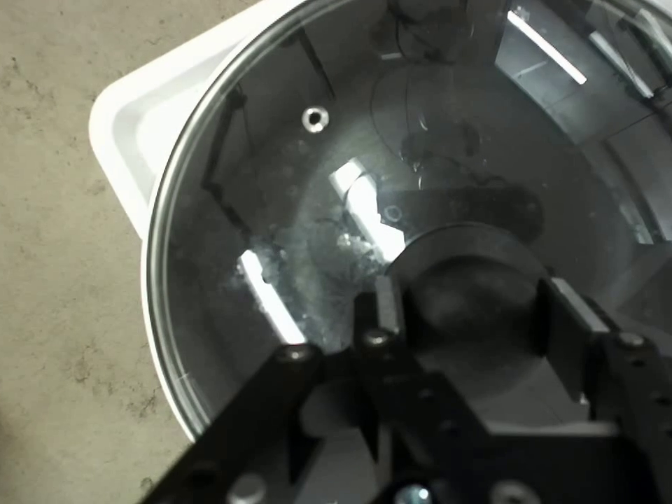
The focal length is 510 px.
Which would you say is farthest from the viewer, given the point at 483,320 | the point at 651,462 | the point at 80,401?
the point at 80,401

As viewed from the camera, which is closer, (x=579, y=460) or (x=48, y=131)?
(x=579, y=460)

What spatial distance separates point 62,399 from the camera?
1.318 metres

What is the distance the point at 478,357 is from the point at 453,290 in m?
0.022

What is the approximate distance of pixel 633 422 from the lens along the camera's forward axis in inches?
3.45

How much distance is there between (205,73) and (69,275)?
1087mm

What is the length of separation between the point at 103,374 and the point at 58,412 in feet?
0.538

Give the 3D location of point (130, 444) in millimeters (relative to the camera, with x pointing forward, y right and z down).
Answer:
(1303, -501, 473)

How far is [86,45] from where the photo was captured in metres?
1.176

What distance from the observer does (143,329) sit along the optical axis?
1.254 metres

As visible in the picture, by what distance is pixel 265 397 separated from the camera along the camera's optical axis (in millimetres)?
104

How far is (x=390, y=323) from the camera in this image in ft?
0.436

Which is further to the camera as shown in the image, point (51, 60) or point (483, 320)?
point (51, 60)

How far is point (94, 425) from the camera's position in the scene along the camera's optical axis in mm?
1314

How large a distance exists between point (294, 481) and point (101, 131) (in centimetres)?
30.4

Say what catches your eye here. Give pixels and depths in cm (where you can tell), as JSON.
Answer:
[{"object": "dark round knob", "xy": [470, 287], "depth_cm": 15.9}, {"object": "glass lid", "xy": [302, 183]}]

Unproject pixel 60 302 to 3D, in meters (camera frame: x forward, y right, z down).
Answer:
(1.282, -0.653, 0.121)

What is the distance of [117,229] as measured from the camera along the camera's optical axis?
1.231 m
